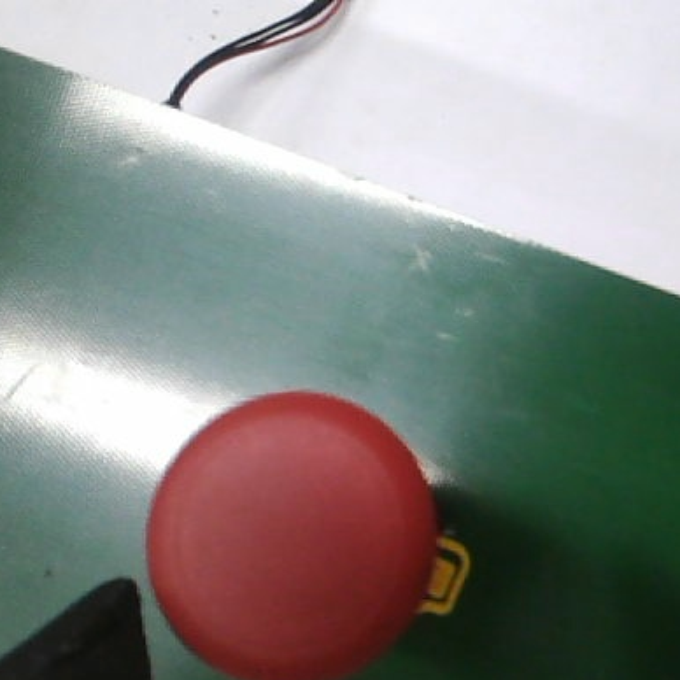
The distance between the camera and the red button comes out to 103 mm.
From the image, the width of the red button is estimated at 36 mm.
